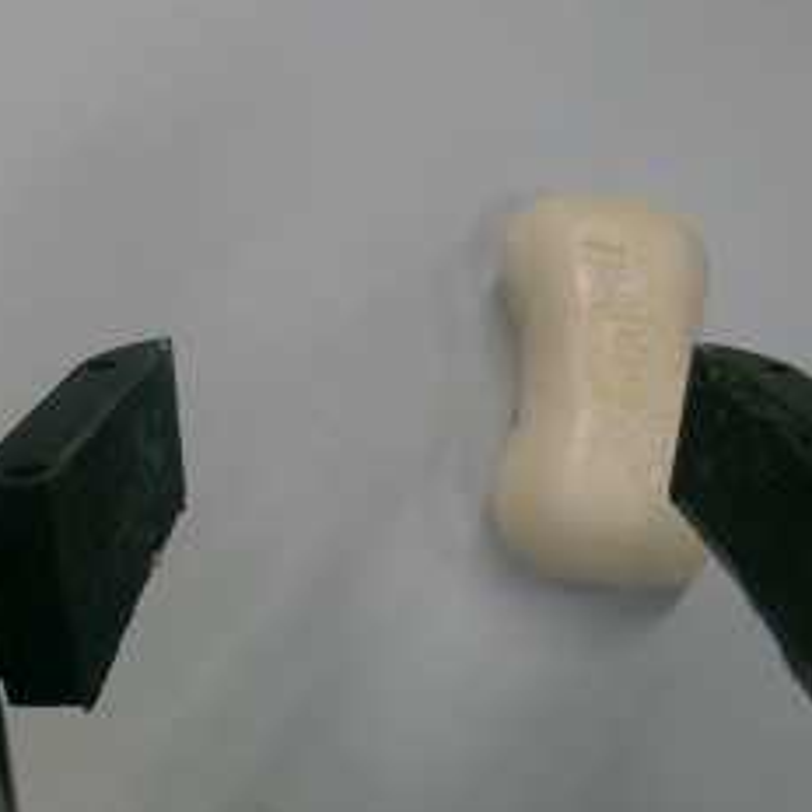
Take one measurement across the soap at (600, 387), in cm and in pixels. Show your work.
True size ≈ 8.9 cm
Edges: (600, 197), (600, 582)
Apparent size = 582 - 197 = 385 px
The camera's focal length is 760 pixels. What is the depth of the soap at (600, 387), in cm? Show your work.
Distance = focal length · true size / apparent size = 760 · 8.9 / 385 = 17.6 cm
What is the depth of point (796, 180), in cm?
22.0
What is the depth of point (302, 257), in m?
0.205
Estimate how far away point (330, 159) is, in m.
0.214
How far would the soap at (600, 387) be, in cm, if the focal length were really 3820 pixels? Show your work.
Distance = focal length · true size / apparent size = 3820 · 8.9 / 385 = 88.3 cm
